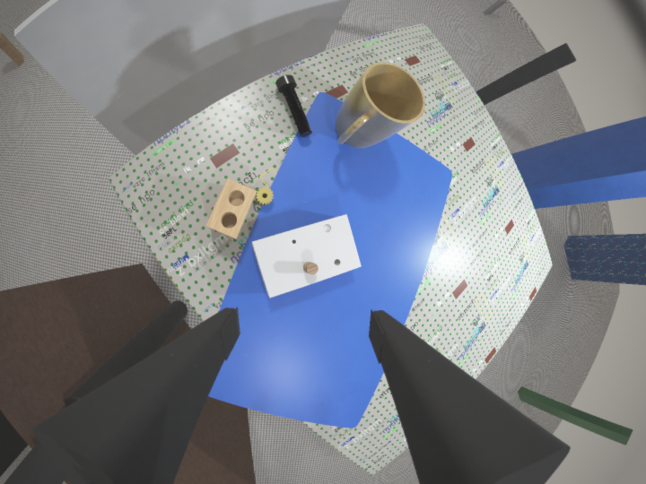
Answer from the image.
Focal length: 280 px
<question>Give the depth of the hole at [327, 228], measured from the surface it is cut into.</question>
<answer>3 mm.</answer>
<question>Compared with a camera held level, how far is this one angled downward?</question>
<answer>74°.</answer>
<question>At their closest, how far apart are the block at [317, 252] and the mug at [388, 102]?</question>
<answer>103 mm.</answer>
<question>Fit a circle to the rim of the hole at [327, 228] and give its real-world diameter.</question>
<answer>11 mm.</answer>
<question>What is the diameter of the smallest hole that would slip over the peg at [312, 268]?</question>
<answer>15 mm.</answer>
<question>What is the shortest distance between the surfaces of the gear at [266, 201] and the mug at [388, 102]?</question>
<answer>118 mm.</answer>
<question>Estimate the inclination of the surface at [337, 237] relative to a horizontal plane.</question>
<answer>0°.</answer>
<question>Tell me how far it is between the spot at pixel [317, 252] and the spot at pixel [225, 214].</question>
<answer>133 mm.</answer>
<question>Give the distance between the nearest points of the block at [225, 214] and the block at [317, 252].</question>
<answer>21 mm.</answer>
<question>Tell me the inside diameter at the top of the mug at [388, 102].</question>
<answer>88 mm.</answer>
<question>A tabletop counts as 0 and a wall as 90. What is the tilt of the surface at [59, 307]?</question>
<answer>90°.</answer>
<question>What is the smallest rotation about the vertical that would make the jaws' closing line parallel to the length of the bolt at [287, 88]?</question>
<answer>67°.</answer>
